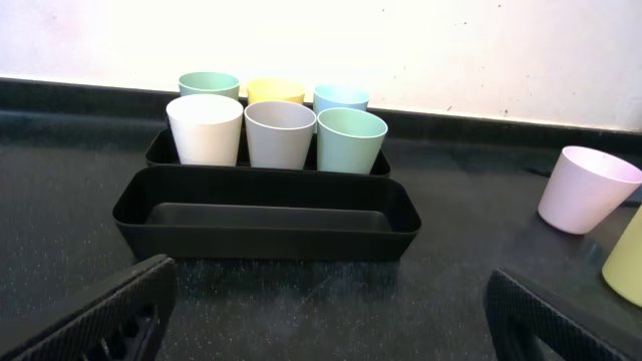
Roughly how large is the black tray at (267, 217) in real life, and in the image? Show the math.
Actual size ≈ 26.0 cm
Opposite edges: (113, 210), (417, 215)
Apparent size = √((417 − 113)² + (215 − 210)²) = 304 px
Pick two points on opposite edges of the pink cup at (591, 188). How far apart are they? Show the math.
Actual size ≈ 10.0 cm
Opposite edges: (572, 233), (607, 153)
Apparent size = √((607 − 572)² + (233 − 153)²) = 87 px
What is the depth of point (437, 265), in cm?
30.7
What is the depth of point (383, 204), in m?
0.347
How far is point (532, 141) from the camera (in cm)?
53.8
